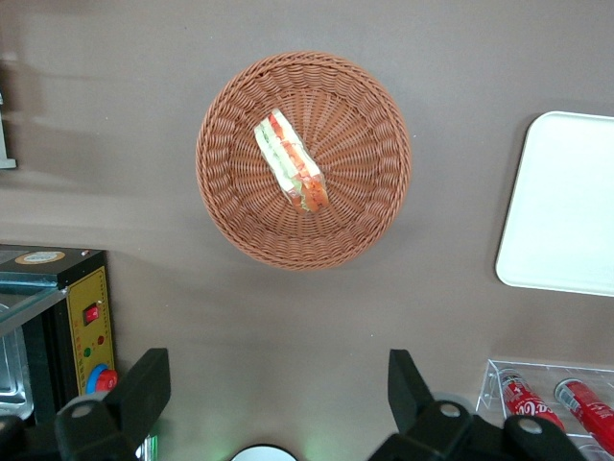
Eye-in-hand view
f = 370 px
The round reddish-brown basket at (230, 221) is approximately 292mm in width.
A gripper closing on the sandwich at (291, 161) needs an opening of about 49mm.
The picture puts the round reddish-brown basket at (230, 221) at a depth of 542mm.
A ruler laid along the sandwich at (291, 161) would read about 151mm.
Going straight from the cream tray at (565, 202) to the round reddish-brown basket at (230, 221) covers 502mm.
